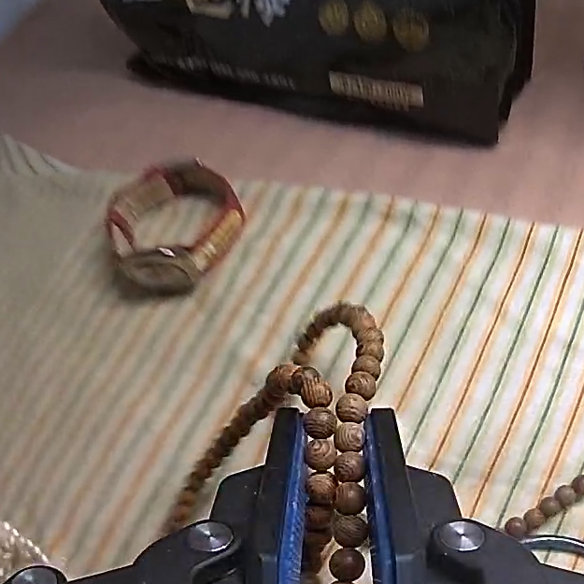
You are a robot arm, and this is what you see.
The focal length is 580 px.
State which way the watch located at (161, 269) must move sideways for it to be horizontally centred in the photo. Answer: Right.
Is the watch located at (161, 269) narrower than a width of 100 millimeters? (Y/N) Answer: Y.
